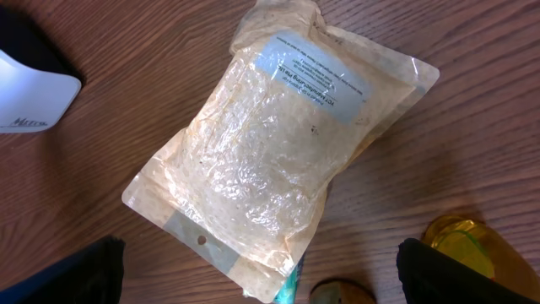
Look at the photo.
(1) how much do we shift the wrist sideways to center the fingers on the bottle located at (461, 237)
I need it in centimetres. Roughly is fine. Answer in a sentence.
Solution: For the fingers to line up with the bottle located at (461, 237), the hand should shift 14 cm to the right.
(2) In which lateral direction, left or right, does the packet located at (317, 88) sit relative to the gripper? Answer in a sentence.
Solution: Measured against the claw, the packet located at (317, 88) lies right.
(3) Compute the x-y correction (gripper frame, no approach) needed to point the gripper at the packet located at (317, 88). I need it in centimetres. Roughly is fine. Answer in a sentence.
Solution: Move the gripper 3 cm to the right and 3 cm up.
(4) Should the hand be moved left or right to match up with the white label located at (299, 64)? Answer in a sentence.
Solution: In this image, the white label located at (299, 64) sits on the gripper's right.
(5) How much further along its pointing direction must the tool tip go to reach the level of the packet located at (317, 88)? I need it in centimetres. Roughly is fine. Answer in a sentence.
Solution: Moving straight along its axis, the tool tip reaches the level of the packet located at (317, 88) after 12 cm.
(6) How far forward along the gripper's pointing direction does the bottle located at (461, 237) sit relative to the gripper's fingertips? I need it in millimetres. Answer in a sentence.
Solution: Along the gripper's pointing direction, the bottle located at (461, 237) lies ahead of the fingertips by 79 mm.
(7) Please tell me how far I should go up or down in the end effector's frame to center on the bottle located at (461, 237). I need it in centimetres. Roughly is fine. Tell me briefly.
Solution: The gripper should go 7 cm down.
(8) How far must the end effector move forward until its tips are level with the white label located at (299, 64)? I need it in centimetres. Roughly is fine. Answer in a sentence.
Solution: The approach depth from the fingertips to the white label located at (299, 64) is about 12 cm.
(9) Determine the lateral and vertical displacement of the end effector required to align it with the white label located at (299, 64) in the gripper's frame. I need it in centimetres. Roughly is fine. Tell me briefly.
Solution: Move 2 cm to the right and 5 cm up.
